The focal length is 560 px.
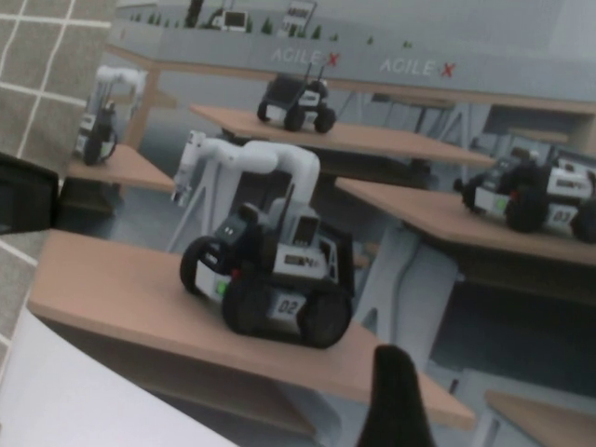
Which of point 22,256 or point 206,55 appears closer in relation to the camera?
point 206,55

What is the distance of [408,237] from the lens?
0.150 m

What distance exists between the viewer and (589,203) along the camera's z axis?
0.130 m

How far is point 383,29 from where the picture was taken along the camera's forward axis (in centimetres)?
16.2

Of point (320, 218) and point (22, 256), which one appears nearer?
point (320, 218)

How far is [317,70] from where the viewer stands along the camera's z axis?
0.172 metres

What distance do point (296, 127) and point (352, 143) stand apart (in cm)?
2.0

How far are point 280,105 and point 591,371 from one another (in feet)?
0.367

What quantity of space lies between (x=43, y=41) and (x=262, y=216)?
0.204m

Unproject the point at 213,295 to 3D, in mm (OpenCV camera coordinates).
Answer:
(-26, 19, 175)

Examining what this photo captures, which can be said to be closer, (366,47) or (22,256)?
(366,47)

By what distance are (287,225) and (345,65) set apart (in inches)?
1.98

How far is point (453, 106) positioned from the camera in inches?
5.87

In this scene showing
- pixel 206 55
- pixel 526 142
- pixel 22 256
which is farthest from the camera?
pixel 22 256

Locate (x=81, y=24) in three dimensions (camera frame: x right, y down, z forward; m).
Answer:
(-0.107, -0.106, 0.285)

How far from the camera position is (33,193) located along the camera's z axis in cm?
22.4

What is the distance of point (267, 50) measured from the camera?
0.182 metres

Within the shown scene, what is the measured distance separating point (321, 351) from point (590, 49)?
10.2 centimetres

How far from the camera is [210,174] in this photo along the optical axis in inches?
7.35

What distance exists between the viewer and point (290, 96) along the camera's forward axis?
0.576 ft

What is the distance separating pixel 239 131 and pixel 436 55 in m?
0.065

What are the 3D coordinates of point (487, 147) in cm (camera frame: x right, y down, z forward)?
(4.8, -2.2, 14.3)

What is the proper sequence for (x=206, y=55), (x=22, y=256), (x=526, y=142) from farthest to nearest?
1. (x=22, y=256)
2. (x=206, y=55)
3. (x=526, y=142)
